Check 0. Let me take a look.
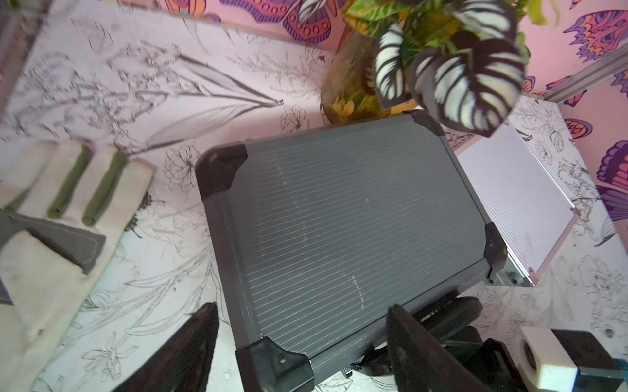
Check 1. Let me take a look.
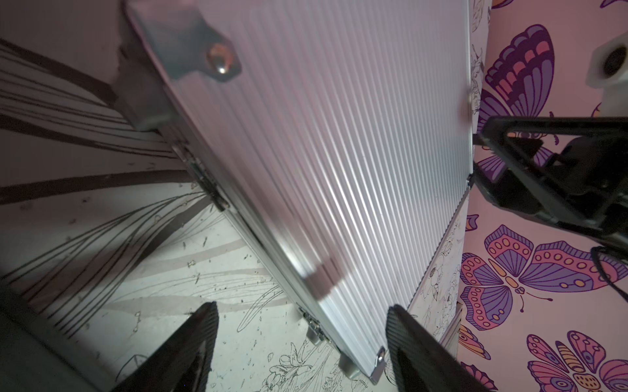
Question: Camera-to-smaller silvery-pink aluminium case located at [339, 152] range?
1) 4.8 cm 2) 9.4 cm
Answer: 2) 9.4 cm

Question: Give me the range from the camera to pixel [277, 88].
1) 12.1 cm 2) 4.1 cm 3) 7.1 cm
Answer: 3) 7.1 cm

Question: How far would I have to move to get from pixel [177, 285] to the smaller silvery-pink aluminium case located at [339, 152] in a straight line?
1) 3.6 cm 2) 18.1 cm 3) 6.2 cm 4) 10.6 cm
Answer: 4) 10.6 cm

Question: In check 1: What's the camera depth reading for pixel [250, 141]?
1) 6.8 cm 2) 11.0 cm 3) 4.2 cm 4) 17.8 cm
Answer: 1) 6.8 cm

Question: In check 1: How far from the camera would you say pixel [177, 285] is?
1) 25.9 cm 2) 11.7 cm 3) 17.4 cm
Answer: 2) 11.7 cm

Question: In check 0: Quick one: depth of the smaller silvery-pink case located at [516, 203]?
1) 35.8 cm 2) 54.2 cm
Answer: 1) 35.8 cm

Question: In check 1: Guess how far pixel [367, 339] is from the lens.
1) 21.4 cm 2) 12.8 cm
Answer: 2) 12.8 cm

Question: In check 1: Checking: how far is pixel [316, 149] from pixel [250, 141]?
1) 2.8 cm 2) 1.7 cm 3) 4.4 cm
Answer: 1) 2.8 cm

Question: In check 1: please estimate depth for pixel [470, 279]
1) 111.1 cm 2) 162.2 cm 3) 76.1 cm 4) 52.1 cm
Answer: 4) 52.1 cm

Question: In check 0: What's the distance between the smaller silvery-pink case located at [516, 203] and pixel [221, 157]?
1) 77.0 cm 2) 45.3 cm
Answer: 2) 45.3 cm

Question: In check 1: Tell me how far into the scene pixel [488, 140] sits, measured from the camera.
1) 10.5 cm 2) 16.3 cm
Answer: 2) 16.3 cm

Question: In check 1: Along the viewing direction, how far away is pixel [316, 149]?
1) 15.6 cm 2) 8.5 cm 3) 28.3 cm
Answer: 2) 8.5 cm

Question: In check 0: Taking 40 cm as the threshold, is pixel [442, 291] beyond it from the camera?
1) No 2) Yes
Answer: 1) No

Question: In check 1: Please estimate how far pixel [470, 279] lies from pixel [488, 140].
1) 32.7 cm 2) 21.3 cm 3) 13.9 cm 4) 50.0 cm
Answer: 4) 50.0 cm

